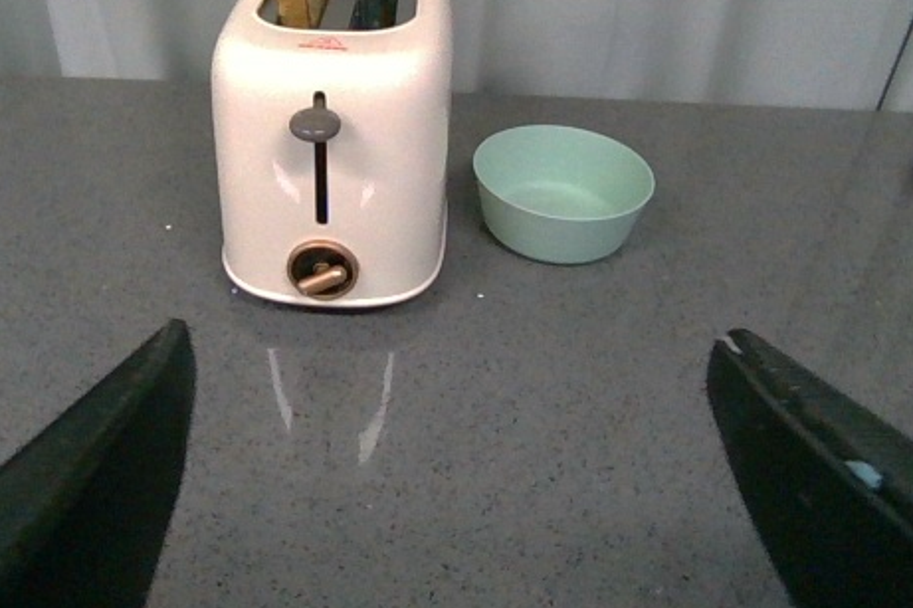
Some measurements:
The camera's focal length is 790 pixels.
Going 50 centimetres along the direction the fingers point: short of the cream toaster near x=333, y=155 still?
nope
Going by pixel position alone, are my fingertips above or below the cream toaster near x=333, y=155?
below
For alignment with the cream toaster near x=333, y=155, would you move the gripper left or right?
left
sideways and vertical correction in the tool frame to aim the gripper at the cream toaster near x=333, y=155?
left: 2.9 centimetres, then down: 11.5 centimetres
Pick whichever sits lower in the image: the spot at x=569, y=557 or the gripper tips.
the spot at x=569, y=557
